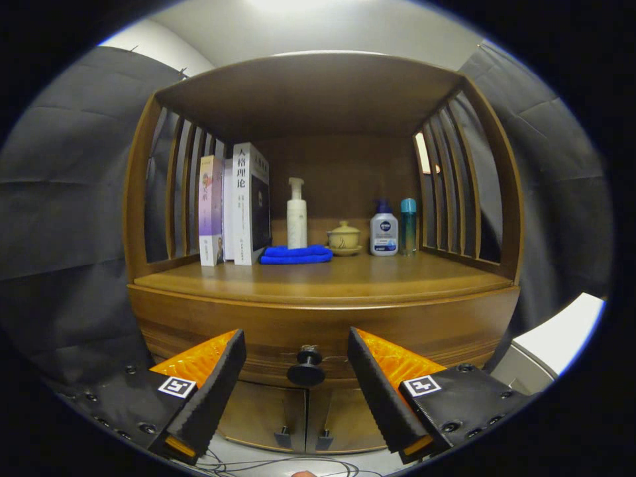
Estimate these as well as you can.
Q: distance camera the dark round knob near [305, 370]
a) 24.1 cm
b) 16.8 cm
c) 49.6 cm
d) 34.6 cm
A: b
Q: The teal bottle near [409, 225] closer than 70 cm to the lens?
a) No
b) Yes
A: b
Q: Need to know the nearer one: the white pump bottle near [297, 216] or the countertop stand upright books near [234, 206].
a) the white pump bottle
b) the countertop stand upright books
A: b
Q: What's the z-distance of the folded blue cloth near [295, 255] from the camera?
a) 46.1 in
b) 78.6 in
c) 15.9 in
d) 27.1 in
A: c
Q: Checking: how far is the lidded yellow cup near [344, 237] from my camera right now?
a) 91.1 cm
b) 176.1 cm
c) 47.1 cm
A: c
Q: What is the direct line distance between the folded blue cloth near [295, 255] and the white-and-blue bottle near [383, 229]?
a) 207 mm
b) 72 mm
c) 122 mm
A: a
